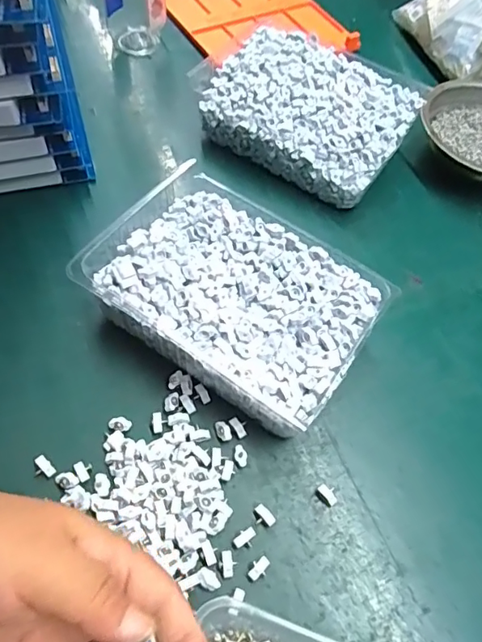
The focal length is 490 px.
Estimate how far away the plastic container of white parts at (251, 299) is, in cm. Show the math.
Opposite edges: (120, 216), (346, 375)
Real span ≈ 19.5 cm
Apparent span = √((346 - 120)² + (375 - 216)²) = 276 px
Distance from the camera = focal length × real span / apparent span = 490 × 19.5 / 276 = 34.6 cm
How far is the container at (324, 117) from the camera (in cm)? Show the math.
Opposite edges: (192, 69), (385, 165)
Real span ≈ 20.1 cm
Apparent span = √((385 - 192)² + (165 - 69)²) = 216 px
Distance from the camera = focal length × real span / apparent span = 490 × 20.1 / 216 = 45.6 cm
